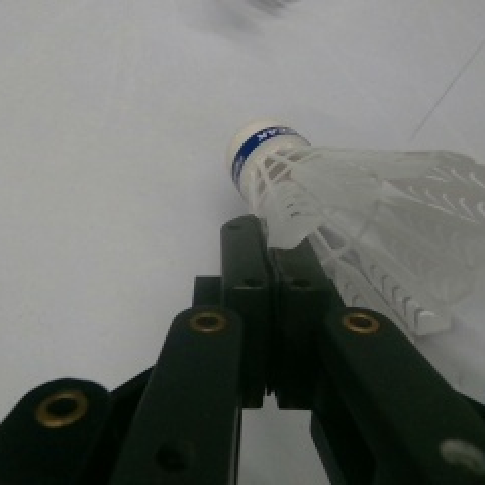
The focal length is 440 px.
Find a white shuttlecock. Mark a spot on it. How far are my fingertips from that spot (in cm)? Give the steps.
Where the fingertips would meet: pixel (258, 268), depth ≈ 11.2 cm
White shuttlecock: pixel (401, 215), depth ≈ 12.0 cm
Forward = object depth - fingertip depth = 12.0 - 11.2 = 0.8 cm
Right of the fingertips ≈ 4.0 cm
Down from the fingertips ≈ -1.4 cm
Straight-line distance = sqrt(forward^2 + right^2 + down^2) = sqrt(0.8^2 + 4.0^2 + (-1.4)^2) = 4.3 cm
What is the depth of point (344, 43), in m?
0.177
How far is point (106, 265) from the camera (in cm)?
15.3
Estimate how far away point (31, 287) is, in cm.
15.6
